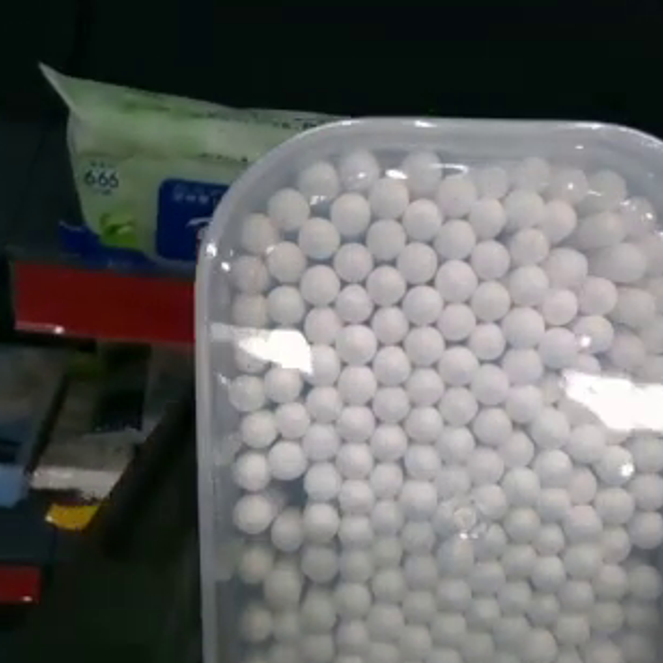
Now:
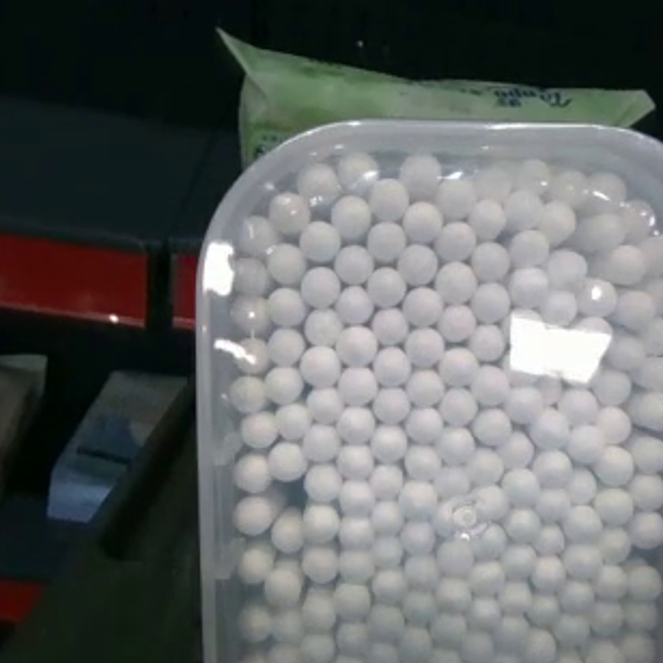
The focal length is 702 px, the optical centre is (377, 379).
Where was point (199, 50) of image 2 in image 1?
[23, 29]
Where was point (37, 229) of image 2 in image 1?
out of view
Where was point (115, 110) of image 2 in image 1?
out of view
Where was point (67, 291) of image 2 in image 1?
out of view
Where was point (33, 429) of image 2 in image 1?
out of view
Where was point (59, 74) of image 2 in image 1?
out of view
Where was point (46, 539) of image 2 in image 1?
out of view
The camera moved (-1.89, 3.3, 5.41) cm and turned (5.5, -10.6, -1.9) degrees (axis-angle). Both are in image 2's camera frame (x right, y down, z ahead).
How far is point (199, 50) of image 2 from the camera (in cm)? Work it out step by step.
Match in image 1: (23, 29)
Lens distortion: small
With the camera's turn undone = (23, 29) rotated by (-5.5, 10.6, 1.9) degrees = (193, 122)
Disparity in y = 122 - 50 = 72 px
Pixels from centre = 122 - 379 = -257 px
Depth = (focal length × move down - pixels from centre × move ahead) / disparity = (702 × 3.3 - (-257) × 5.41) / 72 = (2316.6 - (-1390.37)) / 72 = 3706.97 / 72 = 51.5 cm
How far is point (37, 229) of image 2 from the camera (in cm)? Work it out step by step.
Match in image 1: out of view, so can't triangulate
Depth ≈ 34.4 cm
